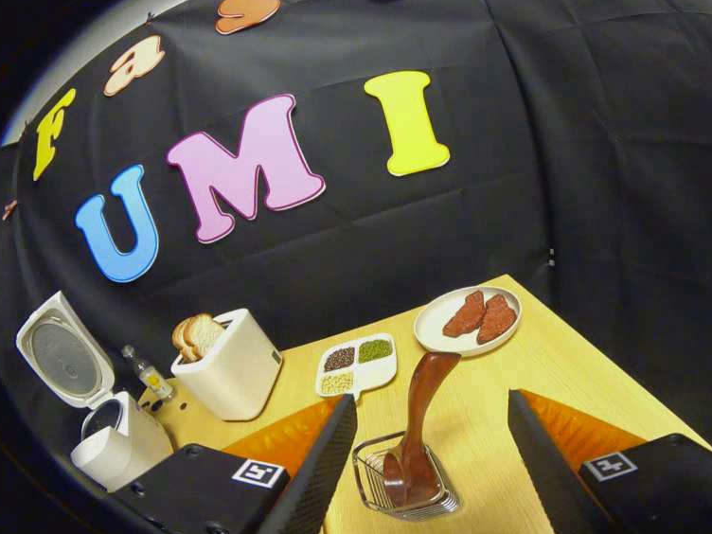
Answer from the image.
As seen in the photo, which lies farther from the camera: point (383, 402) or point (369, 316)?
point (369, 316)
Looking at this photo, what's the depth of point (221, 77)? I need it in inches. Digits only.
23.2
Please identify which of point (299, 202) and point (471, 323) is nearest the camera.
point (471, 323)
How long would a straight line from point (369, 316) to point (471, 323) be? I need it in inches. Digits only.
14.0
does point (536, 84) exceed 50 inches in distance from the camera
nope
